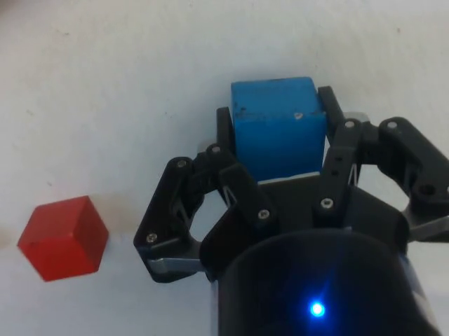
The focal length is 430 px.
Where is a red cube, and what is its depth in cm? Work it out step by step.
Location: (64, 237)
Endpoints: (20, 249), (107, 230)
Size in the image = √((107 - 20)² + (249 - 230)²) = 89 px
Physical size ≈ 7.7 cm
Depth = focal length × physical size / size in the image = 430 × 7.7 / 89 = 37.2 cm
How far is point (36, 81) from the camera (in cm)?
31.3
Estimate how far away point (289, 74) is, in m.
0.314
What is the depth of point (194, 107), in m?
0.328
